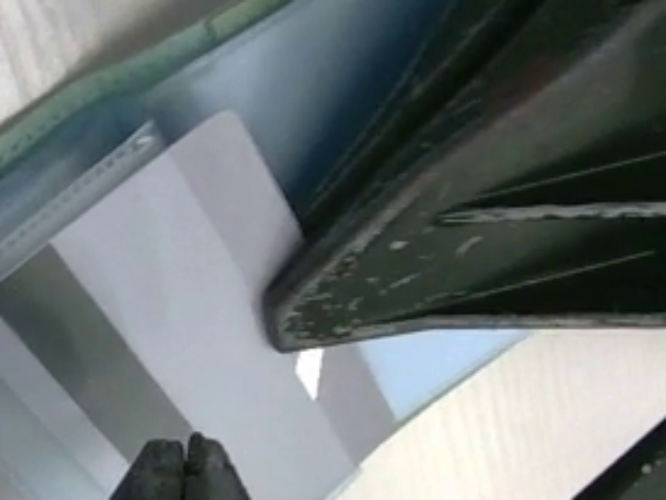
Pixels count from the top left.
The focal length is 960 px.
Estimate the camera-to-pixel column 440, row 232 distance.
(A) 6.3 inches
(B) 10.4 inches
A
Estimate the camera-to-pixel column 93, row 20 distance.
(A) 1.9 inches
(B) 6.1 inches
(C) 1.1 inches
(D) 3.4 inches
B
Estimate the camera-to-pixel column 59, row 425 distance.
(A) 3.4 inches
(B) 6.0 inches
B
